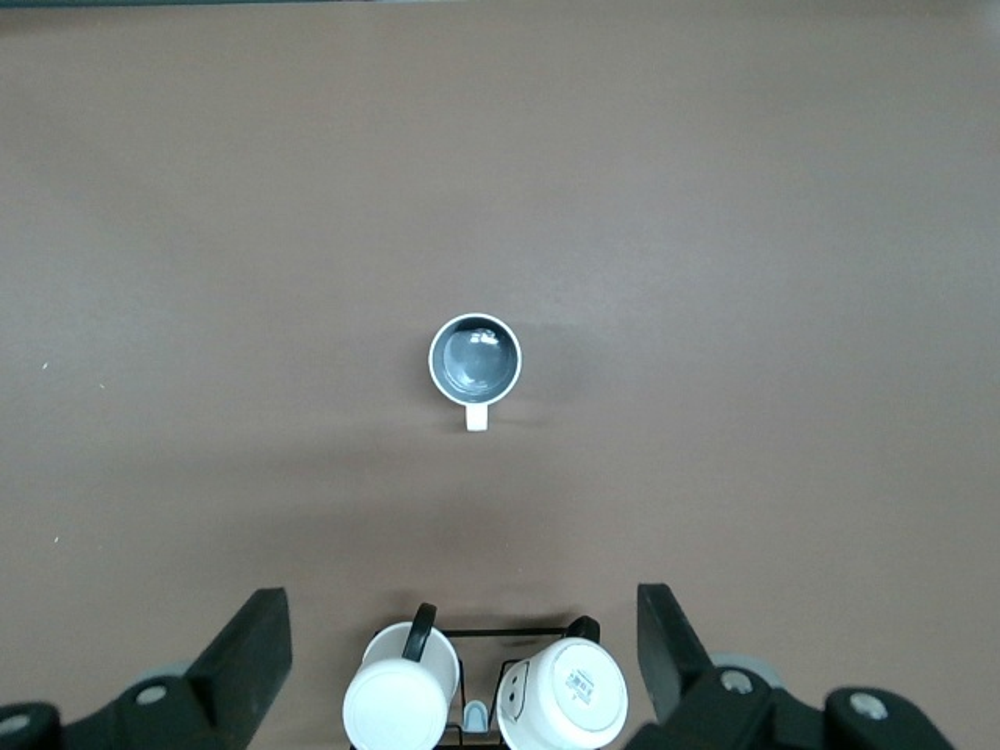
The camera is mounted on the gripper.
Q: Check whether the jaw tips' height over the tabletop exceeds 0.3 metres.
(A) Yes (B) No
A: (A)
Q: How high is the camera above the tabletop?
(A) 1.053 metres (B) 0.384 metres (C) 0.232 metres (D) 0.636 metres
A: (D)
